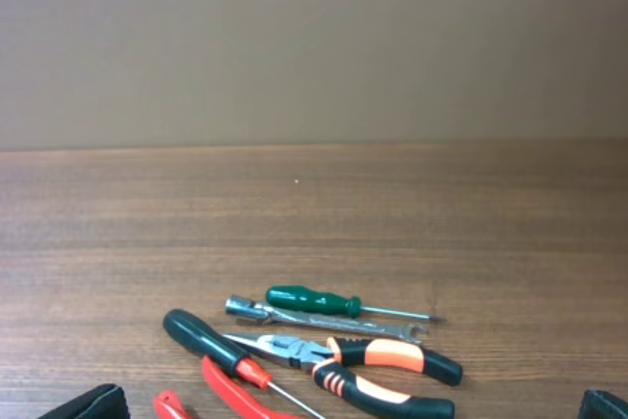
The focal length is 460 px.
Input: Out of the dark tool handle at (405, 408) and the silver wrench at (240, 307), which is farther from where the gripper's fingertips are?
Output: silver wrench
Input: Lateral alignment with the green handle at (286, 297): which direction should the gripper move?
Output: left
Input: To bring the green handle at (286, 297) over to the dark tool handle at (405, 408), does the robot need to move it down or up in the image?
Output: down
